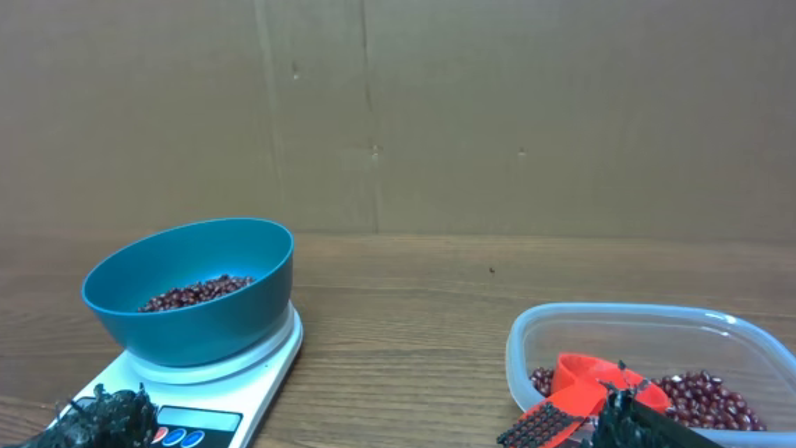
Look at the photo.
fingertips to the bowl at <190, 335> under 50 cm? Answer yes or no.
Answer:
yes
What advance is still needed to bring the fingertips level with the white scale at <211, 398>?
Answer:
It's 18.9 cm.
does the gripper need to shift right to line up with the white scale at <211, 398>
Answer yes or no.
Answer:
no
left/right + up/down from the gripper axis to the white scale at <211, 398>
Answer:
Move 12.8 cm left and 17.1 cm down.
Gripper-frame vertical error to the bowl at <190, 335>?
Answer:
The gripper should go 11.6 cm down.
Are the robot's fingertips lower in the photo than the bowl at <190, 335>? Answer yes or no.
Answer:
Yes.
